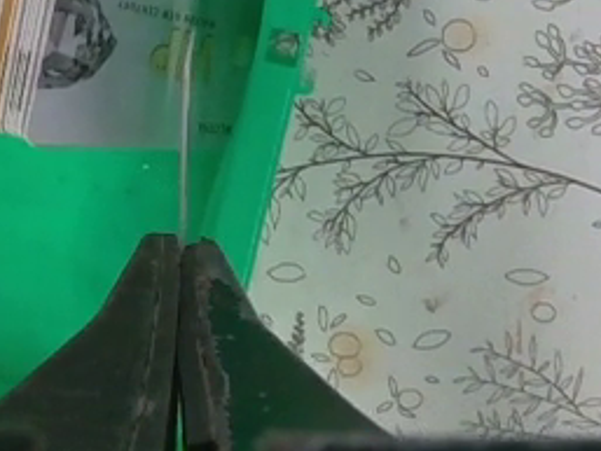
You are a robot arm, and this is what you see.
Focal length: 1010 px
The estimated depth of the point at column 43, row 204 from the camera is twenty-nine centimetres.
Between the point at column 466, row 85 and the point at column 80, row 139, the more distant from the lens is the point at column 466, row 85.
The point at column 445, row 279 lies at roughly twenty-nine centimetres from the camera.
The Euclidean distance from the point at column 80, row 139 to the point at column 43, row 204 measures eight centimetres.
